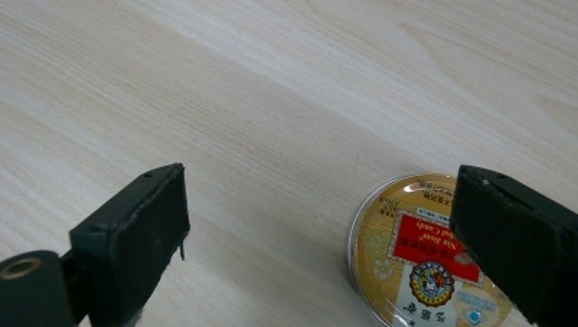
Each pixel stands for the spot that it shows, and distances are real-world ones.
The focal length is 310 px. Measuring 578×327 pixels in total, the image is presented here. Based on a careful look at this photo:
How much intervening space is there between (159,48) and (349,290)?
16.1 cm

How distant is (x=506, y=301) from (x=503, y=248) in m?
0.07

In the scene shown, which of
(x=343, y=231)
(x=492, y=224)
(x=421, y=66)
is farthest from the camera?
(x=421, y=66)

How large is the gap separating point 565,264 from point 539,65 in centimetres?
16.4

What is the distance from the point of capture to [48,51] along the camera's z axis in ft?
0.56

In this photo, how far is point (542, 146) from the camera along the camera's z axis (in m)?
0.16

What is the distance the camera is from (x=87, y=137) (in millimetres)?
161

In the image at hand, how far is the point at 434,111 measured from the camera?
16.7 cm

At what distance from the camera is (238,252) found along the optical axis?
14.9 cm

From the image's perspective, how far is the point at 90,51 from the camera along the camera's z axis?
17.2cm

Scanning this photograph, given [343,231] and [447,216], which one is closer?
[447,216]

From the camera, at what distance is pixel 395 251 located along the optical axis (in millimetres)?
124

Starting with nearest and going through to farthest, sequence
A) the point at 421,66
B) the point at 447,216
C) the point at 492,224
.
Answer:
the point at 492,224, the point at 447,216, the point at 421,66

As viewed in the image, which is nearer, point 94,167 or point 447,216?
point 447,216

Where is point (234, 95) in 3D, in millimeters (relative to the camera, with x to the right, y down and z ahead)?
(-29, -36, 167)

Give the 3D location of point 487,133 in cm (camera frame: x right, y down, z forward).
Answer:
(10.6, -1.6, 16.4)

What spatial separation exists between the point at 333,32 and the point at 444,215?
115 millimetres

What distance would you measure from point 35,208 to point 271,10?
0.16m

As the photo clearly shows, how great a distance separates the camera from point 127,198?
7.2cm

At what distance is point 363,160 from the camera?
16.0 cm

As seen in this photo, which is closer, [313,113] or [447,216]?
[447,216]

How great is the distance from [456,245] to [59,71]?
21.4 centimetres

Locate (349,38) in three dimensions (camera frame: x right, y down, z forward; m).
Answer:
(0.034, -0.071, 0.176)
